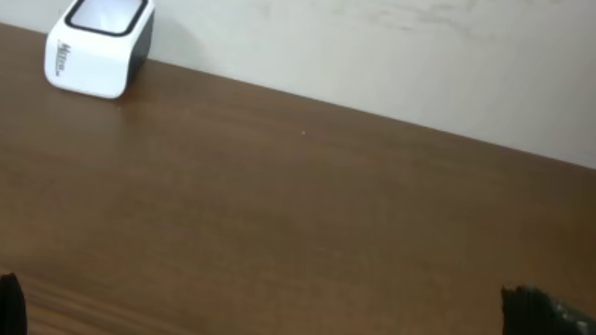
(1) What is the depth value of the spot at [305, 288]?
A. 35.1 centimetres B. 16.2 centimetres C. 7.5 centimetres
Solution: A. 35.1 centimetres
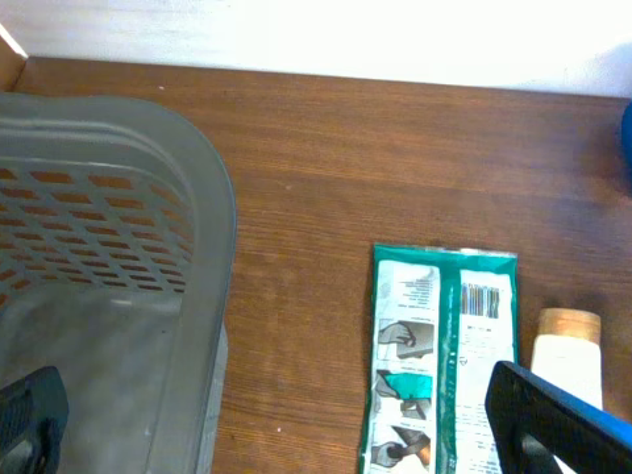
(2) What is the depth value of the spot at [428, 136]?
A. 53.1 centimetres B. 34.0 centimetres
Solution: A. 53.1 centimetres
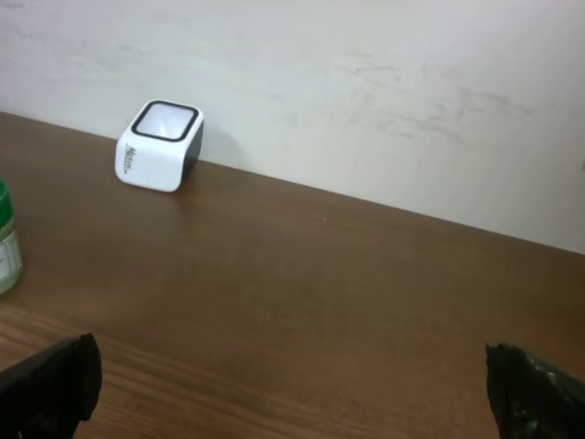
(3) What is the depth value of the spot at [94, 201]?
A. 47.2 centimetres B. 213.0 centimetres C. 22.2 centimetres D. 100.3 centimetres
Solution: A. 47.2 centimetres
